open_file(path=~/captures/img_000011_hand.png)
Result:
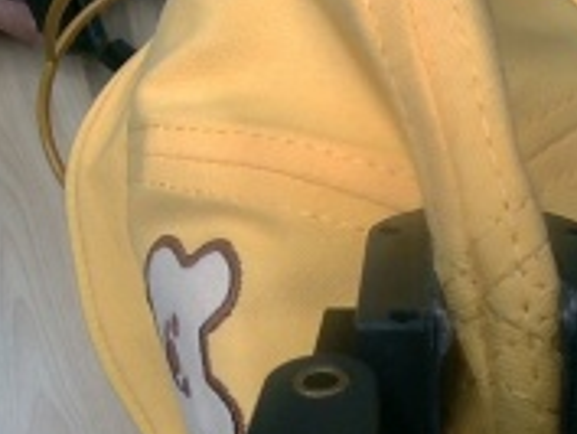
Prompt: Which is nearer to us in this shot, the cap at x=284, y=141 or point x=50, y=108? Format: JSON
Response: {"result": "cap at x=284, y=141"}

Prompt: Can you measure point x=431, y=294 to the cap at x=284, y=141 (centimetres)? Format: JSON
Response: {"result_cm": 5.4}

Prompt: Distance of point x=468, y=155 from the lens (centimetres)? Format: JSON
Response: {"result_cm": 8.3}

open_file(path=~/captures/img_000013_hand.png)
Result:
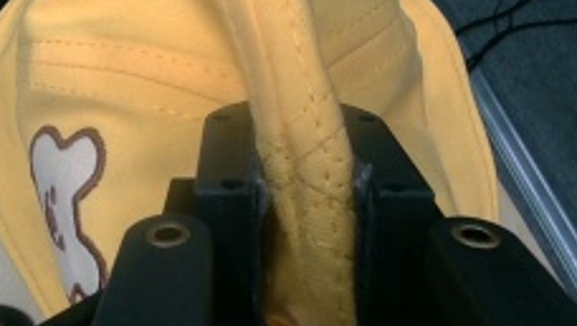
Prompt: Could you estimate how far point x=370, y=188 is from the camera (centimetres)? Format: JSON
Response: {"result_cm": 8.2}

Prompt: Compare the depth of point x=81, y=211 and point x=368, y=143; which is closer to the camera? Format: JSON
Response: {"result": "point x=368, y=143"}

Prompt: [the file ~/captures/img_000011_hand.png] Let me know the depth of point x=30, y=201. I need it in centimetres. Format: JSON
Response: {"result_cm": 47.4}

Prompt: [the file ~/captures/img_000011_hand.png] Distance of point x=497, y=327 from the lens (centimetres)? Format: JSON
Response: {"result_cm": 8.2}

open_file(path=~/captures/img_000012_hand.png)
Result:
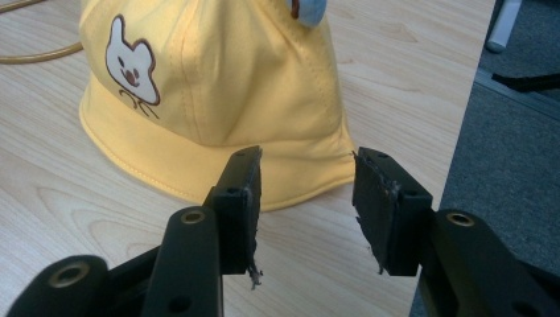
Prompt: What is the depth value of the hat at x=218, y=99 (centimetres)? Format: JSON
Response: {"result_cm": 14.5}

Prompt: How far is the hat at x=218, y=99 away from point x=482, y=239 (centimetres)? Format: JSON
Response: {"result_cm": 12.2}

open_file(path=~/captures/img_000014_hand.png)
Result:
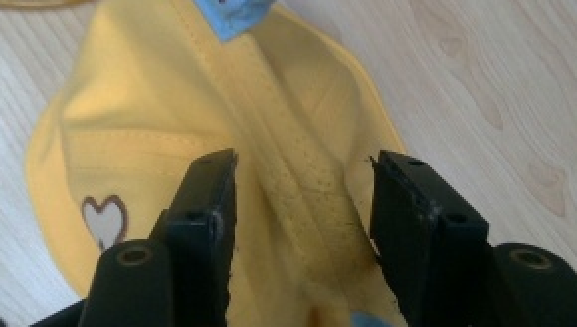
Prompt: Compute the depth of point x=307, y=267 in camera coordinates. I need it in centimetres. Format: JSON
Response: {"result_cm": 8.9}

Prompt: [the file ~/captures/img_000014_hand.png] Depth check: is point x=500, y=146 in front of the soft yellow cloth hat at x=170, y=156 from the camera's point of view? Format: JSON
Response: {"result": false}

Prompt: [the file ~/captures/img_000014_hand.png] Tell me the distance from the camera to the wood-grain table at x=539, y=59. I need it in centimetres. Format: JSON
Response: {"result_cm": 28.3}

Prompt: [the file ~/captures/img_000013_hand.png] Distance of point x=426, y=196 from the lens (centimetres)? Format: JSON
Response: {"result_cm": 8.0}

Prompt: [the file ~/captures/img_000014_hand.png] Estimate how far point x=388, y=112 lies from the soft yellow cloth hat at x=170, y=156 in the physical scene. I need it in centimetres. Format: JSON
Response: {"result_cm": 16.7}

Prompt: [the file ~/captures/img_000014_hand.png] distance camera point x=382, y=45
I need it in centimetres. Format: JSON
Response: {"result_cm": 25.8}

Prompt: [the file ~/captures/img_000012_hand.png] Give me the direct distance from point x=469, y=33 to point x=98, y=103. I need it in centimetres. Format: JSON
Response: {"result_cm": 35.7}

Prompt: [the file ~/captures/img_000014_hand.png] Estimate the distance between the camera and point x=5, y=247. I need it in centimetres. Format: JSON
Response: {"result_cm": 20.2}

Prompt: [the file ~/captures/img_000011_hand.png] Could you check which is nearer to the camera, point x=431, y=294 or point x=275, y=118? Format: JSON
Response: {"result": "point x=431, y=294"}

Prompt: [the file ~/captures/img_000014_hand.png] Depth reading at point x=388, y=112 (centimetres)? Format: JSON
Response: {"result_cm": 25.4}

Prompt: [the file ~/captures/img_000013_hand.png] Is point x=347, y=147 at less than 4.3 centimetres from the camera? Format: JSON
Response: {"result": false}

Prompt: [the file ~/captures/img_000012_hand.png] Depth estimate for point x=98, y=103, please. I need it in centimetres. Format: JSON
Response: {"result_cm": 19.8}

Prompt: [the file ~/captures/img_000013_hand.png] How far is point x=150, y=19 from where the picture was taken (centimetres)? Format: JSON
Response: {"result_cm": 11.9}

